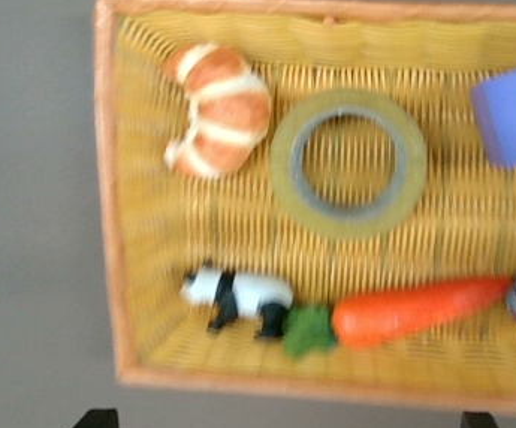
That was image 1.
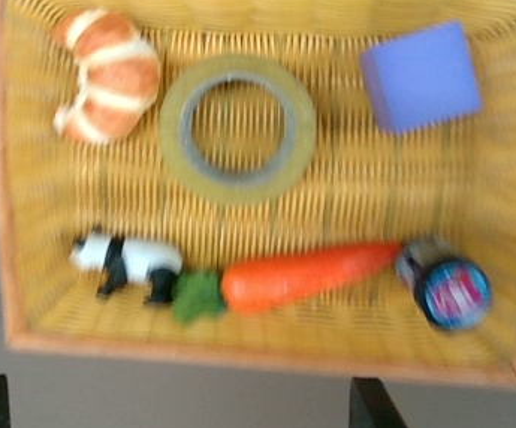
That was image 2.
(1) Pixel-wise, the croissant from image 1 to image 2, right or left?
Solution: left
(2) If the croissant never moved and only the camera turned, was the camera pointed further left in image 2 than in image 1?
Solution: no
